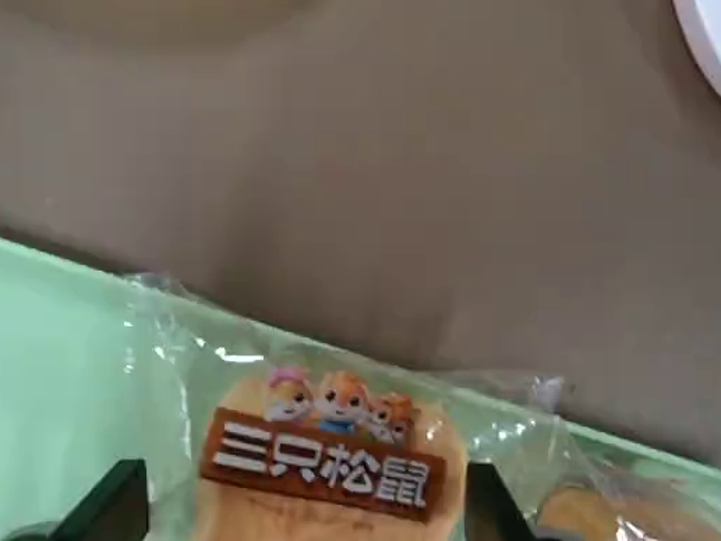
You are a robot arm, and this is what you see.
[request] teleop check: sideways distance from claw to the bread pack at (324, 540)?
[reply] 0.4 cm to the right
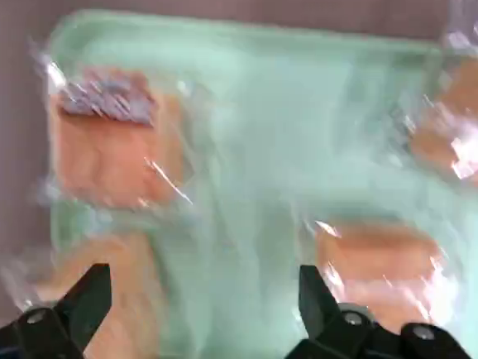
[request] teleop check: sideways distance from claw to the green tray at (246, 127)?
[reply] 2.3 cm to the right
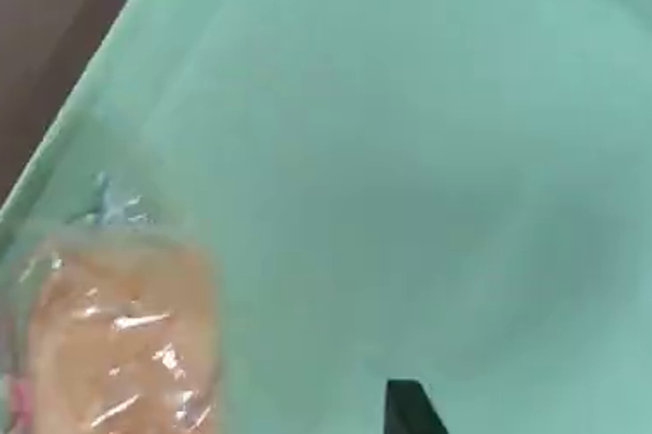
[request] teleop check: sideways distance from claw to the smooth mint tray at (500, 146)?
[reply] 10.7 cm to the right
